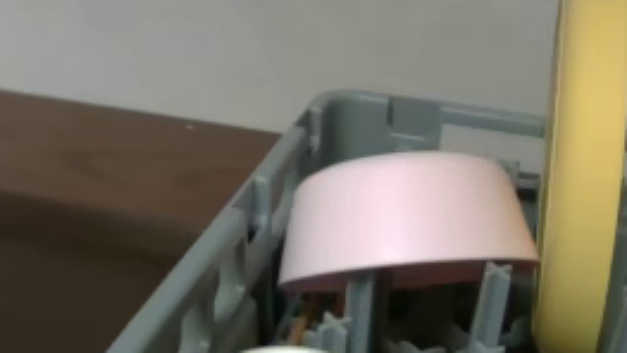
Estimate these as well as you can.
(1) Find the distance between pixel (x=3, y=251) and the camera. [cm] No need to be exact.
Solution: 46 centimetres.
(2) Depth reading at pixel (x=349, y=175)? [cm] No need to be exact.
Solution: 32 centimetres.
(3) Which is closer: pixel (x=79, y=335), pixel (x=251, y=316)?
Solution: Pixel (x=251, y=316).
